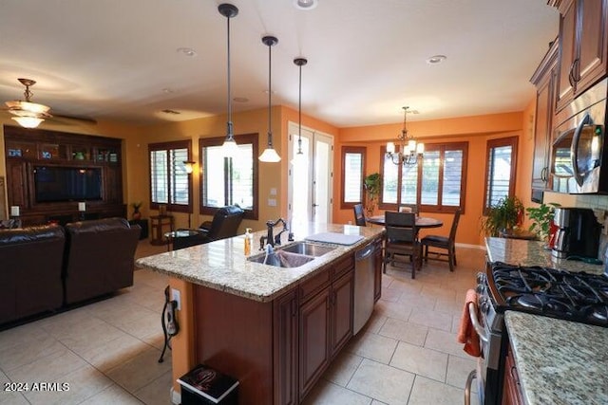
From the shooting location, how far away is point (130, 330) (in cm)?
275

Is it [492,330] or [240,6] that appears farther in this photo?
[240,6]

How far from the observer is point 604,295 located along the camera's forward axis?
1.34 metres

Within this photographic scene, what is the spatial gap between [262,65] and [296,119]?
1.95 meters

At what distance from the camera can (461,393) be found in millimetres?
2006

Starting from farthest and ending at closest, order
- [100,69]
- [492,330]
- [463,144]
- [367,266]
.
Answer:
[463,144] > [100,69] > [367,266] > [492,330]

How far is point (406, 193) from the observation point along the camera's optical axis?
259 inches

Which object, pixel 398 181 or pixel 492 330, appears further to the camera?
pixel 398 181

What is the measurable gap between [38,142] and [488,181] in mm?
8783

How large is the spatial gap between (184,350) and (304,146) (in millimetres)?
4241

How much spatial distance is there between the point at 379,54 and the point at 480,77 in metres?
1.44

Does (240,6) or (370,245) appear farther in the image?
(370,245)

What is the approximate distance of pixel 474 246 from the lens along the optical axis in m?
6.14

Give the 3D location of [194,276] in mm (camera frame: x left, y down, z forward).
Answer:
(631, 426, 1653)

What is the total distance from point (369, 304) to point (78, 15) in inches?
139

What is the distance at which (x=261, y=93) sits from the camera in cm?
409

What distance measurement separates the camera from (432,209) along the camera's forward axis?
6.34 metres

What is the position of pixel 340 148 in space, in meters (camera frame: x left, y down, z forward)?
(-0.88, -1.30, 6.92)

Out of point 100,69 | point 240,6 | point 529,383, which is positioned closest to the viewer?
point 529,383

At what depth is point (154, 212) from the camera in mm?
6863

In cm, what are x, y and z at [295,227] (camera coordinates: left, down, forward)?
(10, 30, 345)

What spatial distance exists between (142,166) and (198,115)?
95.0 inches

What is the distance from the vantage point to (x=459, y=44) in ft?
8.48
